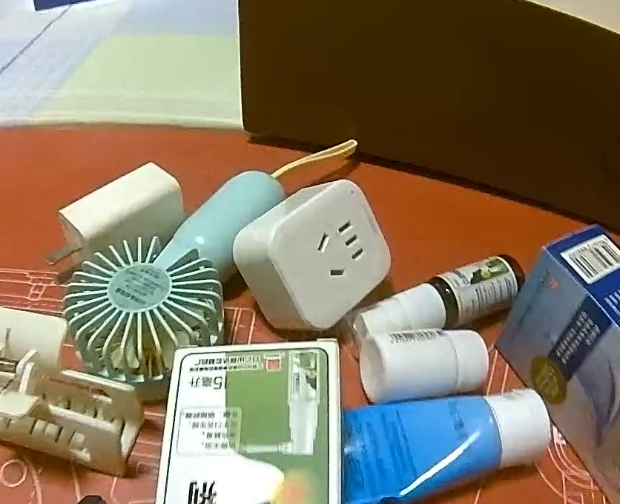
Between pixel (124, 448) and pixel (142, 33), the object deeper in the scene is pixel (142, 33).
In camera coordinates, pixel (314, 426) has a depth of 16 centimetres.
Measured from the camera, pixel (491, 260) is 24 centimetres away.
From where the picture was taken, pixel (599, 60) is about 24 centimetres away.
In the real scene, pixel (314, 426) and pixel (124, 448) are separated by 7 centimetres, point to point.
